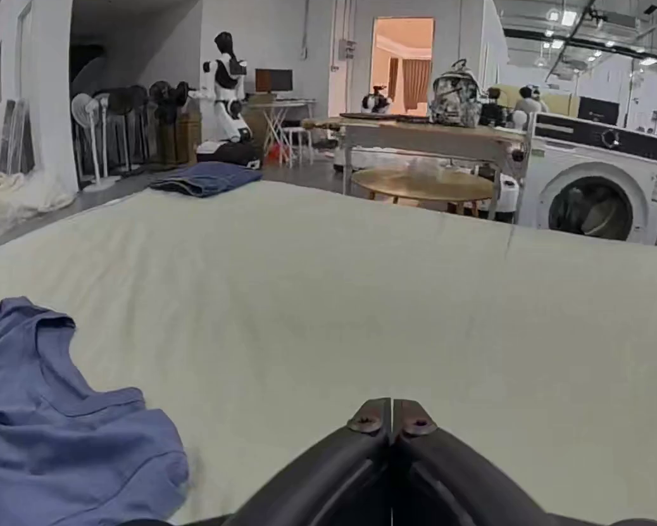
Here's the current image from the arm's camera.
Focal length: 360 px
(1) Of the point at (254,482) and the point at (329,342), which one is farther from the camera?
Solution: The point at (329,342)
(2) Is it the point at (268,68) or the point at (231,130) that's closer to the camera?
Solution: The point at (231,130)
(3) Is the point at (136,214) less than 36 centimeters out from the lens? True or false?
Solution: False
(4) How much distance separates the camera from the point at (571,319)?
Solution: 42.4 centimeters
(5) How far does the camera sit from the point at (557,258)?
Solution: 61.1 centimeters
